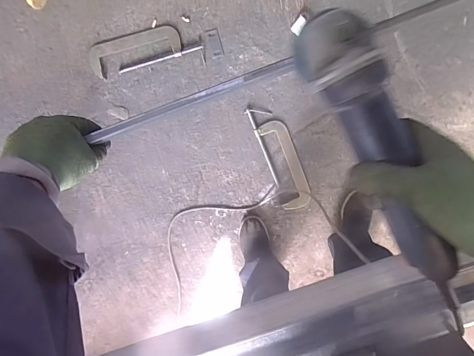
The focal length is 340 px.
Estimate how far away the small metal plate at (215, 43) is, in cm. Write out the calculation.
Opposite edges: (209, 29), (217, 58)
Actual size ≈ 10.3 cm
Size in the image = √((217 - 209)² + (58 - 29)²) = 30 px
Distance from the camera = focal length · actual size / size in the image = 340 · 10.3 / 30 = 116.7 cm
